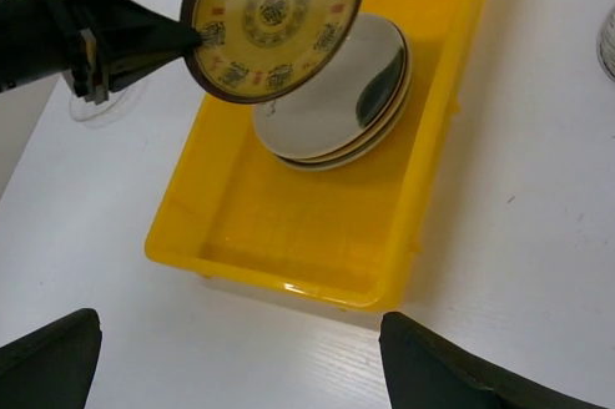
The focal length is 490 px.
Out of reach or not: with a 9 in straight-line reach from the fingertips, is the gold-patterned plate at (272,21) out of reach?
Yes.
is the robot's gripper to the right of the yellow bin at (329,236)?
No.
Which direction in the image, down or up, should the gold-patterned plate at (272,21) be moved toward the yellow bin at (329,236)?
down
